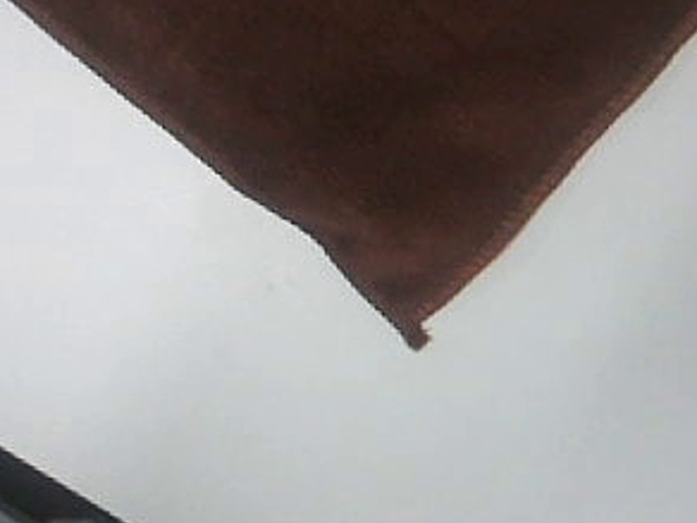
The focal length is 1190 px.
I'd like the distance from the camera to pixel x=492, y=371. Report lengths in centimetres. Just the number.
31.3

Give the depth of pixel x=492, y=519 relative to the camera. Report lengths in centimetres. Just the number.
32.2

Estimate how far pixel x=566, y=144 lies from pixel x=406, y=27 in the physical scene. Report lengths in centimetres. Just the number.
4.9

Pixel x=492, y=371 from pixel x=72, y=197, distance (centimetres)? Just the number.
12.3

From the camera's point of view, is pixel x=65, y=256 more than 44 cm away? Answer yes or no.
no

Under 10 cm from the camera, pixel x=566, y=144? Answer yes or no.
no

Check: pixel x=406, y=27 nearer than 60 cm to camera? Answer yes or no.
yes

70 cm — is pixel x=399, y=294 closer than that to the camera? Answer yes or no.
yes

